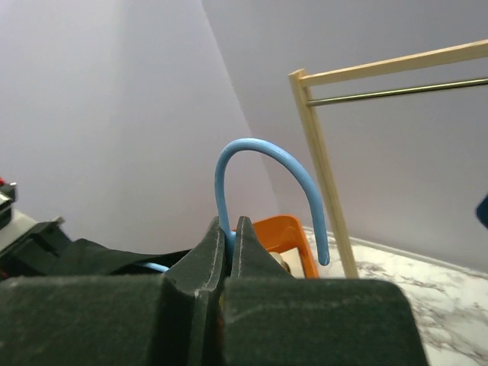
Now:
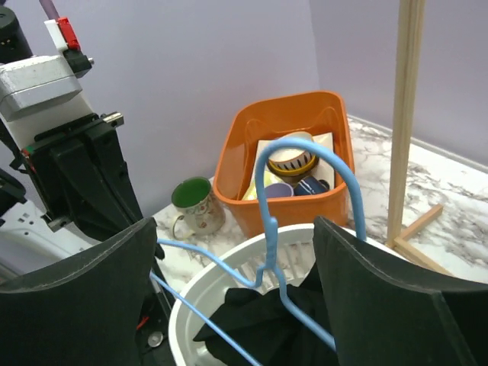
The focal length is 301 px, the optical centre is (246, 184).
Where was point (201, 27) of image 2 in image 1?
[176, 179]
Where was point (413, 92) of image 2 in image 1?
[343, 221]
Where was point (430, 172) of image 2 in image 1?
[385, 269]
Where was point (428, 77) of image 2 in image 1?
[360, 194]
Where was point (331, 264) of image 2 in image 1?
on the gripper
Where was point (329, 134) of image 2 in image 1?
[295, 249]
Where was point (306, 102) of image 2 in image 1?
[270, 225]
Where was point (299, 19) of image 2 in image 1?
[252, 161]
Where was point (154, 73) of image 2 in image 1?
[139, 221]
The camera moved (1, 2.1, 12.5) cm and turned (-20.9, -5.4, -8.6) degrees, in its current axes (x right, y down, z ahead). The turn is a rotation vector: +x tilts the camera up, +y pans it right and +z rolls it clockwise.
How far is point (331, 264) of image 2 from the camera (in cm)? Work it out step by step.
In image 1: it moves with the camera, so can't triangulate
Depth by eye ≈ 12.1 cm
